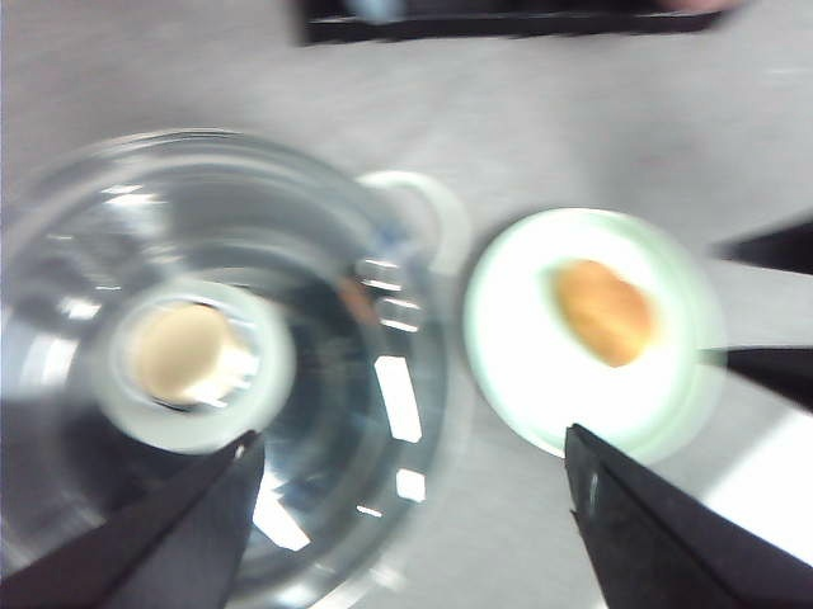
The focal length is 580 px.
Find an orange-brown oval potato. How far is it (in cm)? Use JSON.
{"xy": [605, 310], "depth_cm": 43.5}
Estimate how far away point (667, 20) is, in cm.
54.6
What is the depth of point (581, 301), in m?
0.440
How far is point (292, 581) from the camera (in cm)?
27.0
